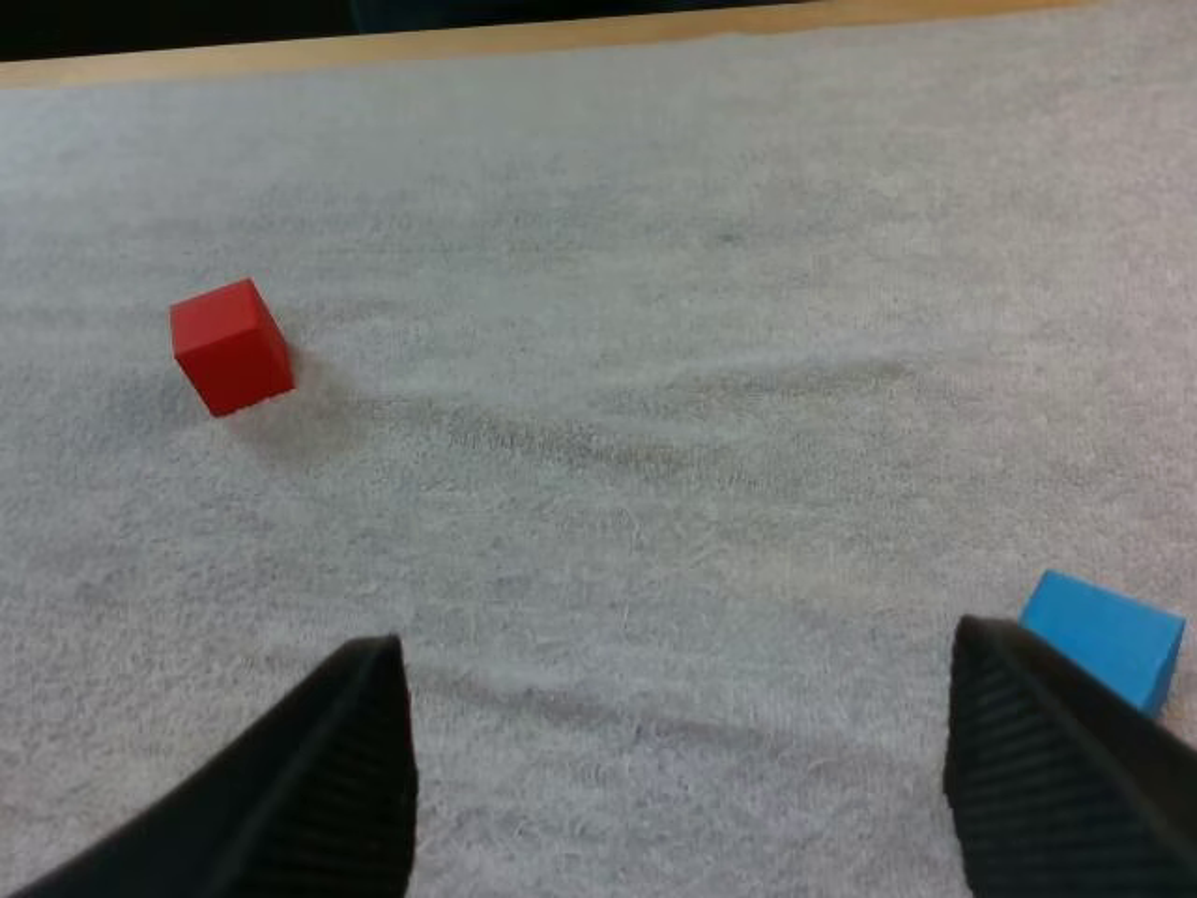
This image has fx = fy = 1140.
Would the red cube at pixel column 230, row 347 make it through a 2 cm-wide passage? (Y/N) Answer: N
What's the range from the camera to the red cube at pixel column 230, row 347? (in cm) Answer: ~50.3 cm
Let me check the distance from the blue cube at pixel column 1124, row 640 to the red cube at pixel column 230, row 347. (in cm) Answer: ~37.5 cm
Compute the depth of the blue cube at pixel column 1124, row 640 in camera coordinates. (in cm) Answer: ~31.5 cm
